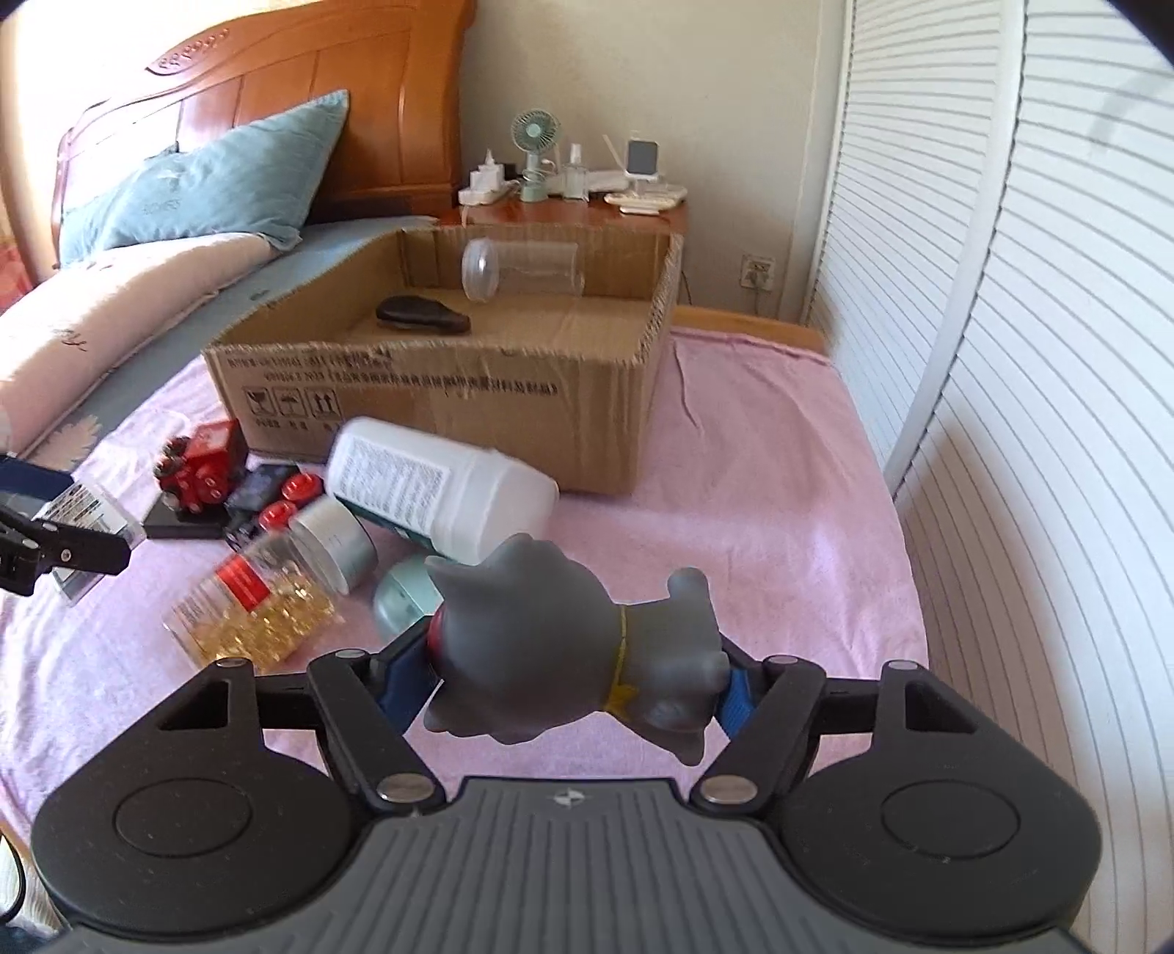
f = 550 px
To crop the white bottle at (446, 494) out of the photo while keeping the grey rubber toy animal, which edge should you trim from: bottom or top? top
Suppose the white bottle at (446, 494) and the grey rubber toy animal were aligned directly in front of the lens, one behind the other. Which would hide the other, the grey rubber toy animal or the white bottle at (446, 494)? the grey rubber toy animal
